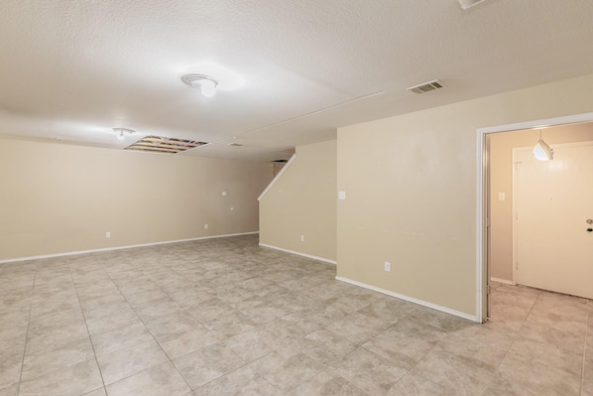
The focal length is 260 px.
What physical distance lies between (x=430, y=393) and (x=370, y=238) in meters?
2.18

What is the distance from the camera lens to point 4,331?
2.66 meters

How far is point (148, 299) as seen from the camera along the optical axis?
353 cm

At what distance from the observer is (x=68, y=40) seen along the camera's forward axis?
1.73 metres

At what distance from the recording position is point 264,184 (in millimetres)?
9473

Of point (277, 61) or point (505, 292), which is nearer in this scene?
point (277, 61)

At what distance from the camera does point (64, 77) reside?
232 centimetres

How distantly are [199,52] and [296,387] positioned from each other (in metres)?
2.58

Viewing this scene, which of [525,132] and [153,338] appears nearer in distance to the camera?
[153,338]

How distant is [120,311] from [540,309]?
5204 mm

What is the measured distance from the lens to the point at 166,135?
4.91 metres

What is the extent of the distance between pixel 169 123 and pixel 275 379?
12.2 ft

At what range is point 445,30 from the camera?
5.44 ft

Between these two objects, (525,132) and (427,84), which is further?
(525,132)

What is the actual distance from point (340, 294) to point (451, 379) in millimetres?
1781

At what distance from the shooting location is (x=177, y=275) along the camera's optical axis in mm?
4530

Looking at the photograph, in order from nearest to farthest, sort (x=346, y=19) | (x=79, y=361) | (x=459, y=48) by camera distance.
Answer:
(x=346, y=19) < (x=459, y=48) < (x=79, y=361)

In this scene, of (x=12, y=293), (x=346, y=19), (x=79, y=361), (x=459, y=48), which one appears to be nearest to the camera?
(x=346, y=19)

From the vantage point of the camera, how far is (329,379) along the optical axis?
204cm

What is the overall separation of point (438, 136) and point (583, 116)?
1190 millimetres

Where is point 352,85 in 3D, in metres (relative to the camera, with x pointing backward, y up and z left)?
(-2.56, 1.11, -0.55)

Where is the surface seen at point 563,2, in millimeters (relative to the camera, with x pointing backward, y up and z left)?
(-1417, 1068, -1457)

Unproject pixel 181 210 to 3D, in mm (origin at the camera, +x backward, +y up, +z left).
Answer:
(-7549, -369, 3360)
